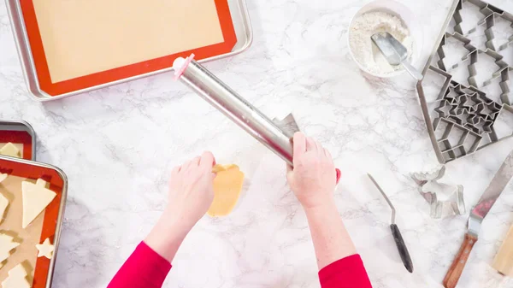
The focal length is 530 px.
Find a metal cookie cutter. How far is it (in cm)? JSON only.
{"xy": [440, 194], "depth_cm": 113.8}
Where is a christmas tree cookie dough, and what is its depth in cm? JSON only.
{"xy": [34, 200], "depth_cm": 108.2}
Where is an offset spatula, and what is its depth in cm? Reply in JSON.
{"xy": [396, 232], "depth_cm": 113.4}
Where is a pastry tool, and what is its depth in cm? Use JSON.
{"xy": [236, 108], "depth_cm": 98.0}
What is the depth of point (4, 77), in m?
1.15
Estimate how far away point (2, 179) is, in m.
1.08
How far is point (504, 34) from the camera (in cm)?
118.2
